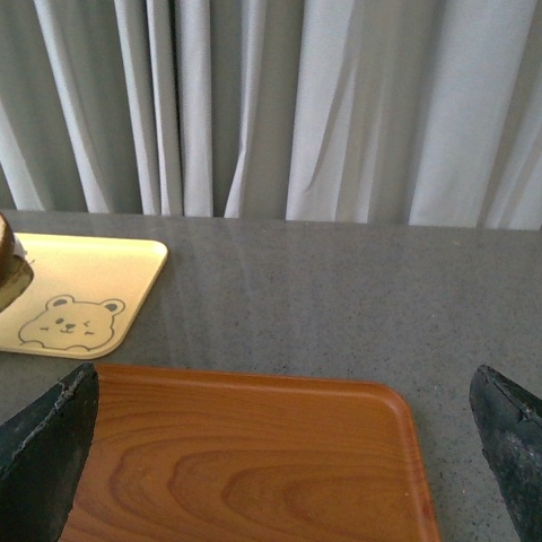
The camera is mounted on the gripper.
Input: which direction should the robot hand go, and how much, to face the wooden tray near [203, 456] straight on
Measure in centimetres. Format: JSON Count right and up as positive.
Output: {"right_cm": -4.2, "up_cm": -22.6}
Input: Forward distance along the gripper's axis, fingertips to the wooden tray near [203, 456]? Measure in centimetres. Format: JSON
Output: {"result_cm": 15.6}
